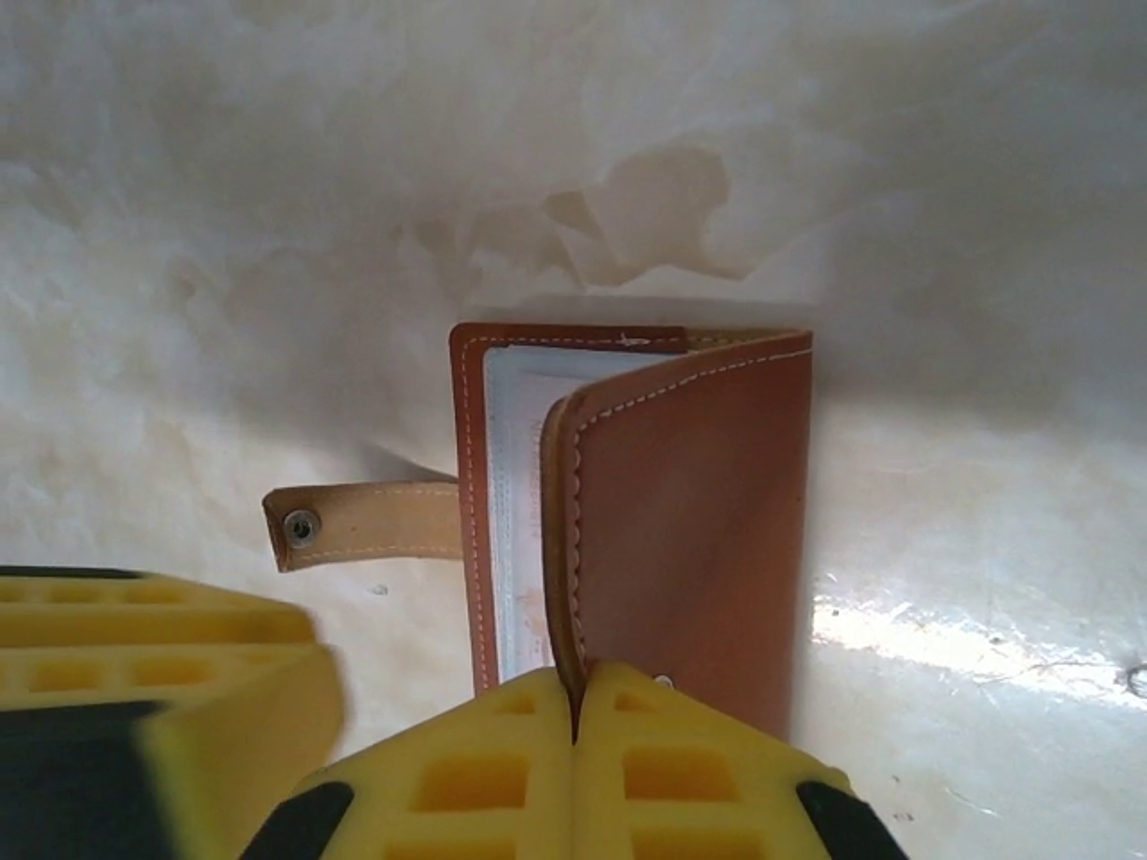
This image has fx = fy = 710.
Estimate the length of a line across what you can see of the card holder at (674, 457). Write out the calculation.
Real size ≈ 12.6 cm
Opposite edges: (270, 495), (802, 535)
Apparent size = √((802 - 270)² + (535 - 495)²) = 534 px
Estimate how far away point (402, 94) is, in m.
0.163
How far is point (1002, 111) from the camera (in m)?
0.115
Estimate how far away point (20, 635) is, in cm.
10.8
